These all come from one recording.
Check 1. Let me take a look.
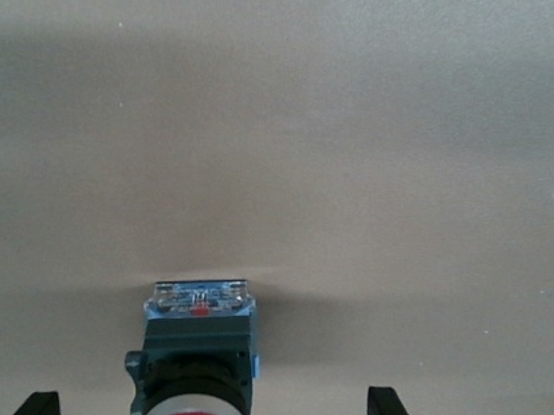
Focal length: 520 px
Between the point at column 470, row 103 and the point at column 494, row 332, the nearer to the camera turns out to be the point at column 470, row 103.
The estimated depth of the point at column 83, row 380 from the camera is 19.4 cm.
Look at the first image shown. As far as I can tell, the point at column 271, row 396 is 20.7 cm from the camera.
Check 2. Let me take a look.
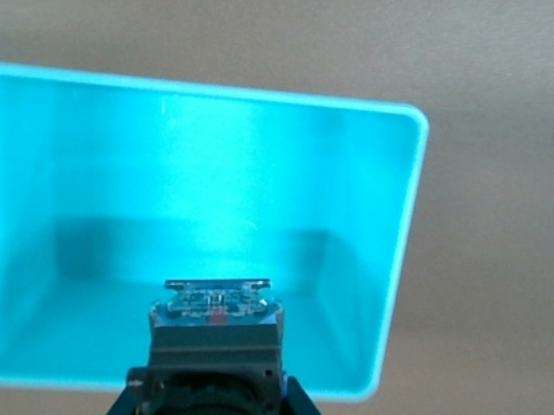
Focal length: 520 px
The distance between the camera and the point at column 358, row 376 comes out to 20.0 cm.
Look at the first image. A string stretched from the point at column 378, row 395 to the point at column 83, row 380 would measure 11.4 cm.
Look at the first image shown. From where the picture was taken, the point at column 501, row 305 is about 20.4 cm away.
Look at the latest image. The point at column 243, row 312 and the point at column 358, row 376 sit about 7.5 cm from each other.
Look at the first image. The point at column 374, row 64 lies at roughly 16.6 cm from the camera.
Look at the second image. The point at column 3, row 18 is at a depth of 20.1 cm.
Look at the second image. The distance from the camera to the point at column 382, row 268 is 22.0 cm.
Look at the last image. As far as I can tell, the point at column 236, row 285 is 16.0 cm from the camera.
